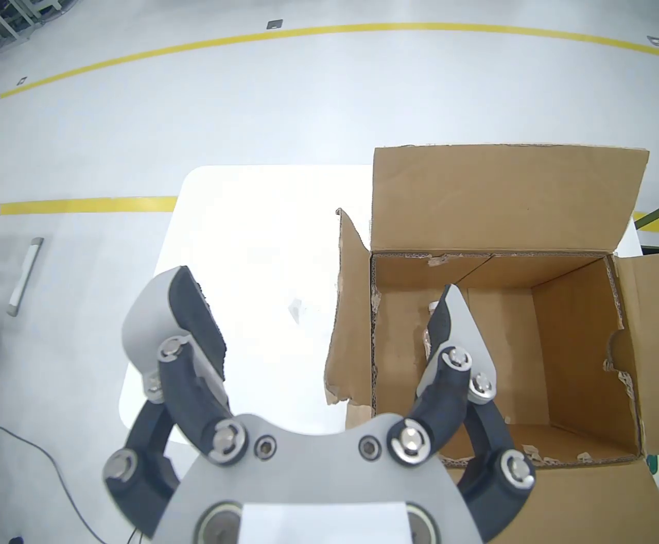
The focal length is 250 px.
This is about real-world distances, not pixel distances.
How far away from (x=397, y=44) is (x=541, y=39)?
984 mm

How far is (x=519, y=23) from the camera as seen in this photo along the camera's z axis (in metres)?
1.498

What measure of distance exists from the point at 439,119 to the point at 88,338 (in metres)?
2.147

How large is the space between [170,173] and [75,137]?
0.985 m

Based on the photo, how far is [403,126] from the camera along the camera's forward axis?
131.8 cm

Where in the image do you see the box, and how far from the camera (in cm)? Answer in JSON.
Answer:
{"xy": [567, 330], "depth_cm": 34.2}

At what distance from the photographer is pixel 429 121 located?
130.9 cm

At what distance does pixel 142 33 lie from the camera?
76.45 inches

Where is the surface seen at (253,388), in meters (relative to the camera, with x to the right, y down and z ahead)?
(-0.122, 0.204, 0.437)

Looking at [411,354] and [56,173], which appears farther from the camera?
[56,173]

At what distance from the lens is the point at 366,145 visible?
130.6 centimetres

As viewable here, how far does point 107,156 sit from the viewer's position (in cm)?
150.7

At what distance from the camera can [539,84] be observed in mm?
1312

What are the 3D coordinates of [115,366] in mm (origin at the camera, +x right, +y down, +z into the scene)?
(-961, 426, 1095)

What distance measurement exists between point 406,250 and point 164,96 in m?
2.146

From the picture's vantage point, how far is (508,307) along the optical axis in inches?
16.64

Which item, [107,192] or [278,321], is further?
[107,192]

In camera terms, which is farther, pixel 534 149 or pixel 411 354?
pixel 411 354
